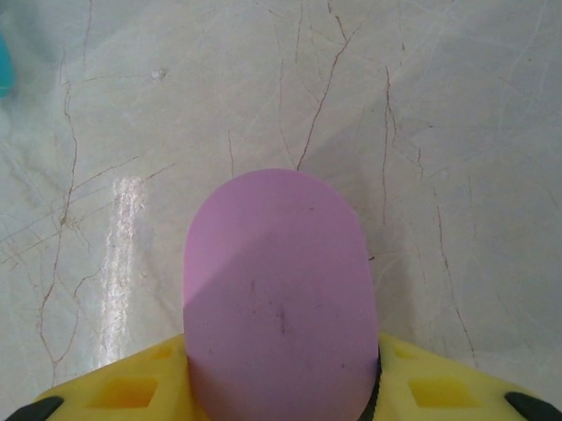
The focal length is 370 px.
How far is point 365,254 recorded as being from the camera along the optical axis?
0.081m

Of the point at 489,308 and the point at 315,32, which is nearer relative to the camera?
the point at 489,308

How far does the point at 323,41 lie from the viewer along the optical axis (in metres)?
0.118

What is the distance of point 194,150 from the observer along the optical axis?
11.3cm

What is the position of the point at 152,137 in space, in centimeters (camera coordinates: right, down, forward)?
(-4.0, -2.2, 11.5)

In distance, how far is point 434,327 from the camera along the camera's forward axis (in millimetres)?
97

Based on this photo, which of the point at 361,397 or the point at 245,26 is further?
the point at 245,26

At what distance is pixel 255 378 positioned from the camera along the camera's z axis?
0.073 metres

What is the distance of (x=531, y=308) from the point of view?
97 mm

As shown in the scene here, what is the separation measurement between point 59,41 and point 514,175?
0.150m

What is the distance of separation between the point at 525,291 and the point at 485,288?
0.40 inches

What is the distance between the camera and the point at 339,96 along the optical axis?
114mm

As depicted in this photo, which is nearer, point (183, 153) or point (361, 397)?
point (361, 397)

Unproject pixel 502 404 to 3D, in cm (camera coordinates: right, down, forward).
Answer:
(3.6, 3.2, 6.0)

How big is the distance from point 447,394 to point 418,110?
7.8cm

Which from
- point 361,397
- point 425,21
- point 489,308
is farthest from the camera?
point 425,21

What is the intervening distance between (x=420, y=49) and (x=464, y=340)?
0.086 m

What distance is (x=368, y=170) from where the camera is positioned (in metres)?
0.108

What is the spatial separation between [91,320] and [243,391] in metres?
0.055

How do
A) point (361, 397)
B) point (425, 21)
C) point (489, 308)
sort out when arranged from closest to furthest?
1. point (361, 397)
2. point (489, 308)
3. point (425, 21)

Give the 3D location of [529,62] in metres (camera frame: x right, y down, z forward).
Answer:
(0.074, -0.044, 0.112)

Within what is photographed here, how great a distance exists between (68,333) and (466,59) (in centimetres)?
14.2

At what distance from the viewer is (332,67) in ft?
0.381
